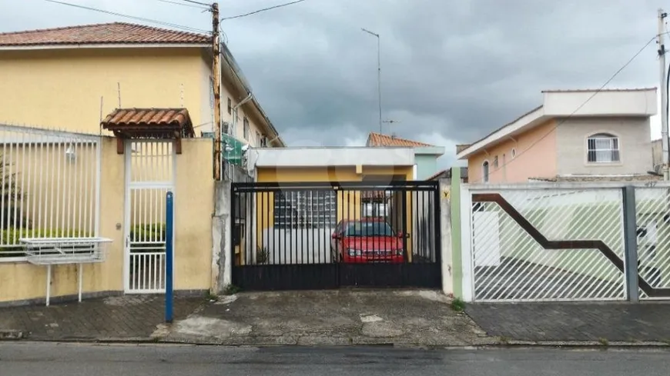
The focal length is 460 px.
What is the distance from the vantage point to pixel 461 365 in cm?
549

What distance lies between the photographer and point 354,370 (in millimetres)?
5223

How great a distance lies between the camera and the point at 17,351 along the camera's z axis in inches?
235

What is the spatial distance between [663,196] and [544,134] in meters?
12.5

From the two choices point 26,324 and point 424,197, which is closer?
point 26,324

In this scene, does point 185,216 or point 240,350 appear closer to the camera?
point 240,350

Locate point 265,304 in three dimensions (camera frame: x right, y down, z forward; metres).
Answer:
(-1.23, 2.06, 8.19)

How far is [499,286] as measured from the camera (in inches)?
345

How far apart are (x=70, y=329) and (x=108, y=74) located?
30.6 ft

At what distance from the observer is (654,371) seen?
5.28m

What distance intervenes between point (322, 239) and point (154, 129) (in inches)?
149

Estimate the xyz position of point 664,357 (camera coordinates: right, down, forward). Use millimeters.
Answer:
(4216, 2174, 5918)

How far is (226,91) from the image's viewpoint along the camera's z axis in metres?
16.0

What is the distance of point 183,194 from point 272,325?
322 centimetres

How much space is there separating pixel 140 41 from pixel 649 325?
13.7m

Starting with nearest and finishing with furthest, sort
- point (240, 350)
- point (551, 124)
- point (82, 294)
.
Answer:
point (240, 350)
point (82, 294)
point (551, 124)

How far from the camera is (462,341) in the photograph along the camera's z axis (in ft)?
21.4

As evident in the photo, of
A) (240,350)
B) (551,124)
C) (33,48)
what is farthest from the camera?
(551,124)

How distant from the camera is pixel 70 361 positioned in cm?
549

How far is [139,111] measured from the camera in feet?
28.6

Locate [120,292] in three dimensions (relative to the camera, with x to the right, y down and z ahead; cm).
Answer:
(-396, 193, 855)

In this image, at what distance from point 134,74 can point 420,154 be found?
510 inches
